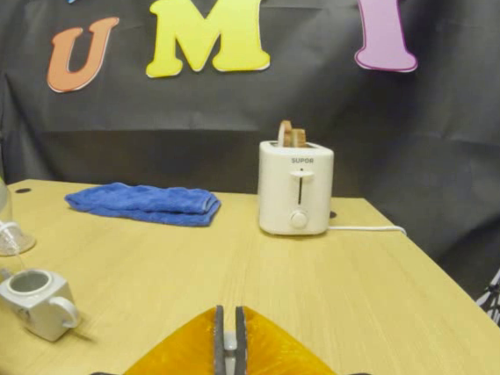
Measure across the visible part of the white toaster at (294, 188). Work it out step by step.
Real span ≈ 12.7 cm
Edges: (257, 186), (331, 190)
Apparent span = √((331 - 257)² + (190 - 186)²) = 74 px
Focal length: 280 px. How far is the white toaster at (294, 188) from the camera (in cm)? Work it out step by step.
Distance from the camera = focal length · real span / apparent span = 280 · 12.7 / 74 = 48.1 cm
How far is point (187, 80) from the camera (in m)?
0.692
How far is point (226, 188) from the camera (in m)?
0.745
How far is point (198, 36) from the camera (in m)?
0.654
